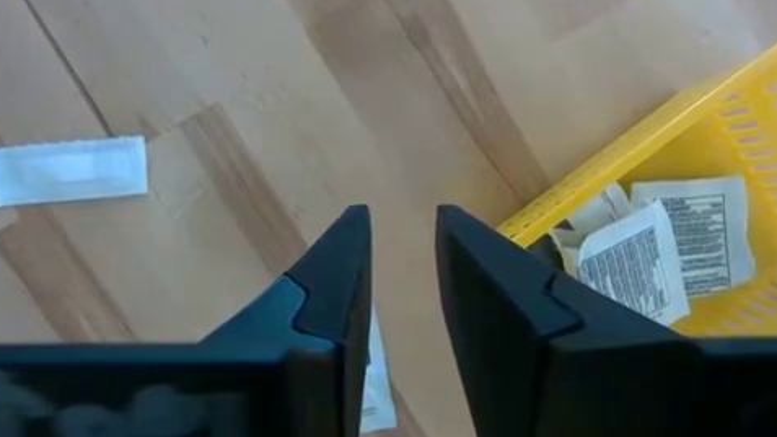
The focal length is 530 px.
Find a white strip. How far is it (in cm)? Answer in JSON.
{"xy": [82, 170], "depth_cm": 20.4}
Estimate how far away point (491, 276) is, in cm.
7.6
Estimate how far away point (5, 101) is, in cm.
20.1
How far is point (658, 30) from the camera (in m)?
0.23
